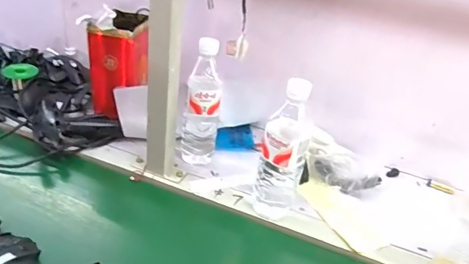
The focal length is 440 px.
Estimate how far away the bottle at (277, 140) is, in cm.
67.9
